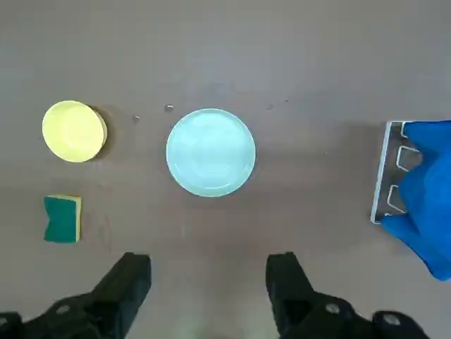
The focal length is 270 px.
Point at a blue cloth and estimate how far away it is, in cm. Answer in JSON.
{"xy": [426, 191], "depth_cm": 44.8}
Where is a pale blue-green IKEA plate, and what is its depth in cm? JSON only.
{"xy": [211, 150], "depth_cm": 57.6}
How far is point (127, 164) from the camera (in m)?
0.586
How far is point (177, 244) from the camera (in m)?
0.629
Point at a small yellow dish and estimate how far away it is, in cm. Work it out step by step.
Location: (75, 131)
Edges: (55, 154), (90, 108)
Size in the image = sqrt((90 - 55)**2 + (154 - 108)**2) = 58 px
True size ~ 11.4 cm
Depth = focal length * true size / size in the image = 270 * 11.4 / 58 = 53.1 cm
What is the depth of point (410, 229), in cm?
49.4
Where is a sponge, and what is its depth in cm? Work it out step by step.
Location: (63, 219)
Edges: (48, 218), (80, 218)
Size in the image = 80 - 48 = 32 px
True size ~ 7.2 cm
Depth = focal length * true size / size in the image = 270 * 7.2 / 32 = 60.8 cm
